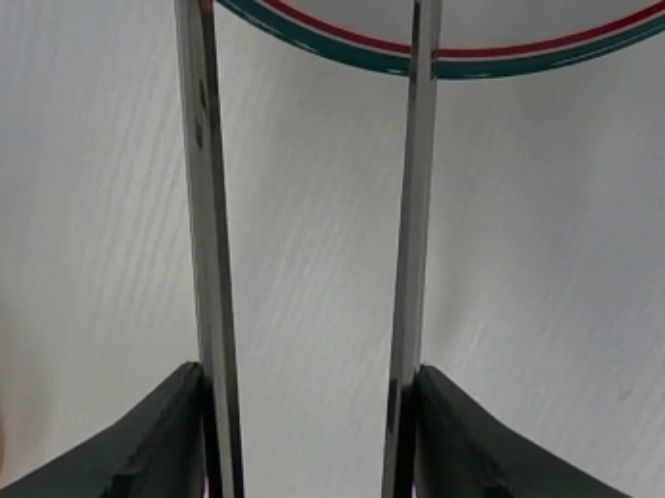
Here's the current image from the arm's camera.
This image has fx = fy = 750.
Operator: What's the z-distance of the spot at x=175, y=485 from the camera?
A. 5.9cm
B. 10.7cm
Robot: B
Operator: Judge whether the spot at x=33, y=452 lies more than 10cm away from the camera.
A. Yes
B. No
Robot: A
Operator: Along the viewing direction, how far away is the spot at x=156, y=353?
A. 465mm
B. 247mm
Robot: B
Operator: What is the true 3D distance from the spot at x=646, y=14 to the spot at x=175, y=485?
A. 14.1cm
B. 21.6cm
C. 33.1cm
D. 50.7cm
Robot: A
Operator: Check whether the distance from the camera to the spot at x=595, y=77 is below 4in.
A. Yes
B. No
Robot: B
